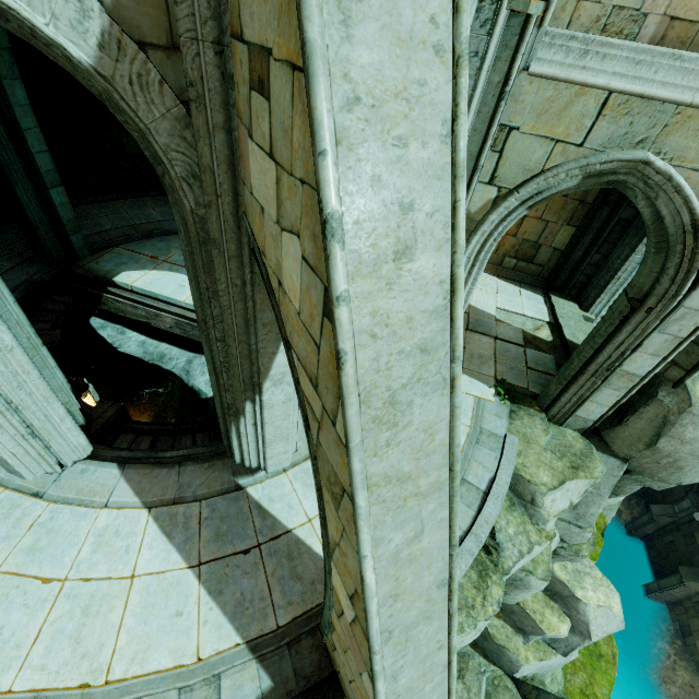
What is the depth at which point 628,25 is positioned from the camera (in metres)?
4.27

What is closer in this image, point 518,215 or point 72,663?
point 72,663

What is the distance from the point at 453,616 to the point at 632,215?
37.1ft

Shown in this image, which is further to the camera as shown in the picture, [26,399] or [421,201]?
[26,399]

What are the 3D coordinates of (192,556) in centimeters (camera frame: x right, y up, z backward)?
(-225, -298, -503)

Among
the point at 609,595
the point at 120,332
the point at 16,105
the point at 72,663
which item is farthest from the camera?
the point at 609,595

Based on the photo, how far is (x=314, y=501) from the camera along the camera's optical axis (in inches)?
229

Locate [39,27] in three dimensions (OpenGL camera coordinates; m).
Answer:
(-1.91, 1.98, -2.15)

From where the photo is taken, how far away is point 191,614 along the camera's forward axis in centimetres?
457

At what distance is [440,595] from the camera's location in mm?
2695

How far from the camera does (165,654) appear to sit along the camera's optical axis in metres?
4.26

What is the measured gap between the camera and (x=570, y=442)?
7.51 m

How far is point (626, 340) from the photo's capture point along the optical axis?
6.19 m

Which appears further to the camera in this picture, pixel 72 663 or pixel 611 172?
pixel 611 172

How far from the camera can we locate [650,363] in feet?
20.5

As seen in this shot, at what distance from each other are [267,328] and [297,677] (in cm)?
427

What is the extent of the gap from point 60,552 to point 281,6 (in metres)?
6.60

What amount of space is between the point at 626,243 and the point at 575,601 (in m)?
11.5

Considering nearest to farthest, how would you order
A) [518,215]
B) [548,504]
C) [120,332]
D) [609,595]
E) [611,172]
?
[611,172] → [518,215] → [548,504] → [120,332] → [609,595]

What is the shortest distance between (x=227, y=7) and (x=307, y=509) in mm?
5898

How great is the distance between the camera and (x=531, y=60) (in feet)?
14.4

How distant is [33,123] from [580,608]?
798 inches

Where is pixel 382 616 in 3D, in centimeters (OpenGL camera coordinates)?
(23, -185, -242)
